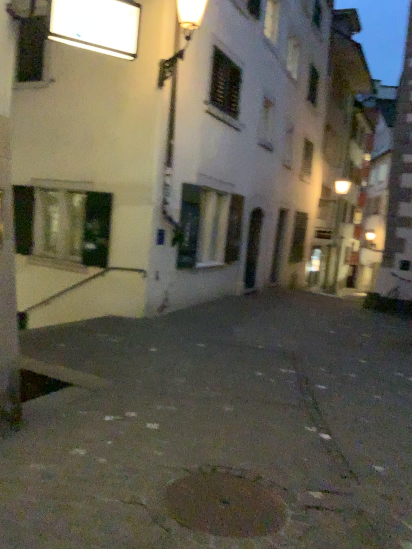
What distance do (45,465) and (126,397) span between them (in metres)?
1.57

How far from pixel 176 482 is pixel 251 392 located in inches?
84.4

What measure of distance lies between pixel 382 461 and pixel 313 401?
4.25ft

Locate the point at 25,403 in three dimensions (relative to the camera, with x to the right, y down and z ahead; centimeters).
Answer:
(-158, 118, 403)

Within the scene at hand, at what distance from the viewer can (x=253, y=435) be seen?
371 centimetres

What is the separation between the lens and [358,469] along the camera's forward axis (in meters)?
3.27

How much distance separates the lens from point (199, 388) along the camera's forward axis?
15.7 feet

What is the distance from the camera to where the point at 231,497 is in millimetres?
2686

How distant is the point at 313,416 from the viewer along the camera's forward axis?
14.1 ft

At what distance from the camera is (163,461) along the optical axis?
3053mm

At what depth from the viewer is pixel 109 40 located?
3.74m

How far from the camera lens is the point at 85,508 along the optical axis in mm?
2369

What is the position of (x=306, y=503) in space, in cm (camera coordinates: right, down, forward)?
(61, 140, 273)

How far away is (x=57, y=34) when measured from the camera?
3.57 m

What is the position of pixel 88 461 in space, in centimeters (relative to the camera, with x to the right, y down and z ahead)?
(-75, 123, 293)
